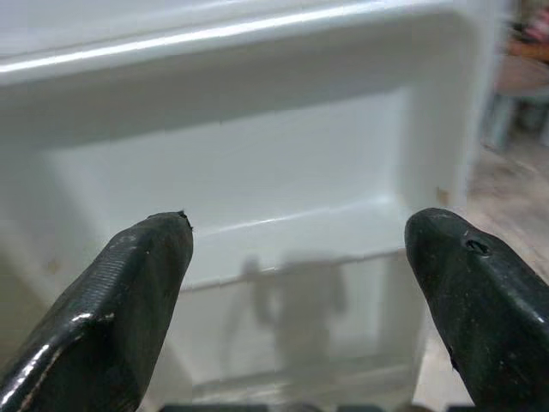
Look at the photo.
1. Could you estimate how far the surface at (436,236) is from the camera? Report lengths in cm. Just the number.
8.6
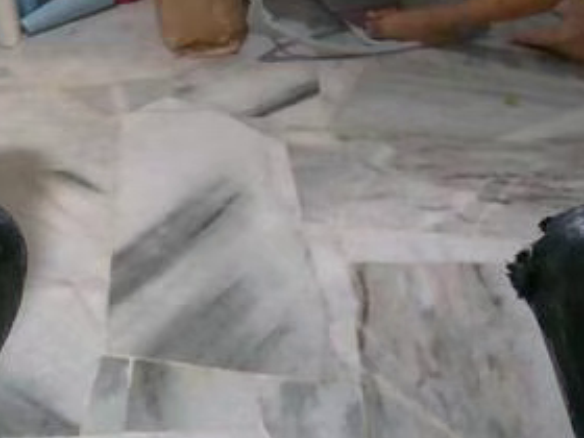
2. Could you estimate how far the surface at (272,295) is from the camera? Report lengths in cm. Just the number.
127.5
